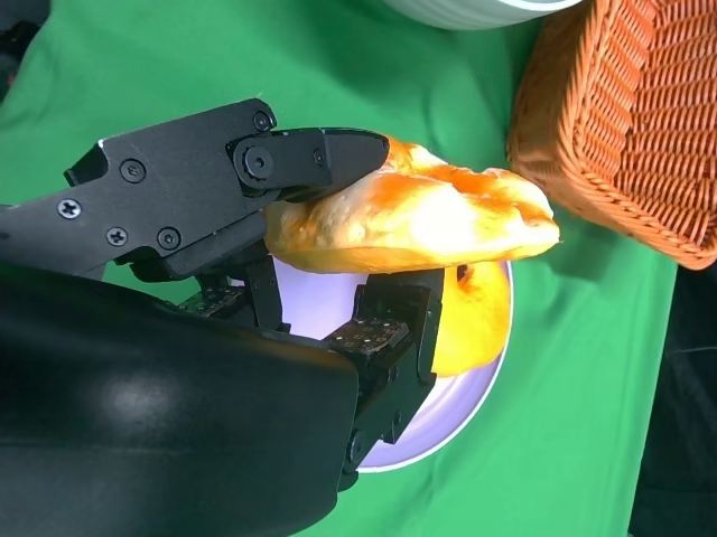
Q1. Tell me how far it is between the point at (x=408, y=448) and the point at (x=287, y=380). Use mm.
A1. Close to 204 millimeters.

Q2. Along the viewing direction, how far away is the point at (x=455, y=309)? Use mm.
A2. Depth: 248 millimeters.

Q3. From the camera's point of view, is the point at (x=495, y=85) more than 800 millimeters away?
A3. no

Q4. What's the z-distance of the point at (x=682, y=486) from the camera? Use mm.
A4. It's roughly 642 millimeters from the lens.

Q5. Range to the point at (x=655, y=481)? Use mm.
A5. Around 659 millimeters.

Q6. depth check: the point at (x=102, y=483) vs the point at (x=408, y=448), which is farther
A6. The farther one is the point at (x=408, y=448).

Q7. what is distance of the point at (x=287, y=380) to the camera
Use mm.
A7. It's roughly 87 millimeters from the lens.

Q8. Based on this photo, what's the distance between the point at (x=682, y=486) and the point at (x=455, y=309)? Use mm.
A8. They're about 652 millimeters apart.

